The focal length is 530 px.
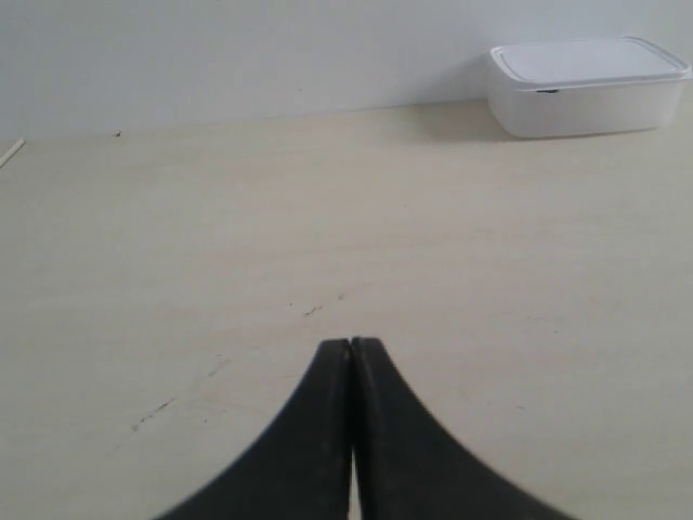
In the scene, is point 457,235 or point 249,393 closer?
point 249,393

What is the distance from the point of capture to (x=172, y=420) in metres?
0.312

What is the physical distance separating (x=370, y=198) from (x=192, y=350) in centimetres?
21.7

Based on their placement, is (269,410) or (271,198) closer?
(269,410)

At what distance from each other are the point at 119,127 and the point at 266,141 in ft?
0.622

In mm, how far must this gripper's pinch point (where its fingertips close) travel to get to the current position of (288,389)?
217

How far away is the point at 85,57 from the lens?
59.6 centimetres

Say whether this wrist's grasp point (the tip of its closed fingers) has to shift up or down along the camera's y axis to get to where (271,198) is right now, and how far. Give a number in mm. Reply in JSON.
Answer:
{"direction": "up", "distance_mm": 67}

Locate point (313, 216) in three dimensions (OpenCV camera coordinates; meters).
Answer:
(-0.028, -0.018, 0.477)

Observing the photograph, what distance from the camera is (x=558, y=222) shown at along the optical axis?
444mm

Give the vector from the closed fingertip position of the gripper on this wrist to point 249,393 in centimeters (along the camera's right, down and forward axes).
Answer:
(-5.9, 6.4, 20.4)

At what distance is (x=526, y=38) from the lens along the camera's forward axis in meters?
0.615

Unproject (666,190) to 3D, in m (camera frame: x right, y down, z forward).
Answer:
(0.282, -0.040, 0.472)

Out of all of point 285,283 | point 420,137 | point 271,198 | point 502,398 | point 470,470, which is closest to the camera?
point 470,470

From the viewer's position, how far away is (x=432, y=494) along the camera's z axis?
0.062 m

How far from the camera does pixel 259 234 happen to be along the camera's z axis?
459mm

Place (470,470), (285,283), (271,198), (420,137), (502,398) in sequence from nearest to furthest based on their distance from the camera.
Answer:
(470,470), (502,398), (285,283), (271,198), (420,137)

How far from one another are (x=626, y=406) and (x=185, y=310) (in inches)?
11.37

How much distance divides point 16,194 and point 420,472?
0.590 metres

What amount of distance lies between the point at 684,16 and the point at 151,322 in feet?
2.138

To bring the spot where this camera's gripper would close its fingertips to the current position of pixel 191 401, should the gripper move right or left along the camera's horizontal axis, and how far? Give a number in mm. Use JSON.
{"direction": "left", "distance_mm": 94}

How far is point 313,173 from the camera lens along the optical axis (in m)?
0.539

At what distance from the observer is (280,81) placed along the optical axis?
0.626 m

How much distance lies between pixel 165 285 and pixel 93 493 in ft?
0.535

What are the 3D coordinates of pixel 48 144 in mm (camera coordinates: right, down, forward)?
(-351, -108, 638)

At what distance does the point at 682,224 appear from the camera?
431 millimetres

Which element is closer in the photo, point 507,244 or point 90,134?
point 507,244
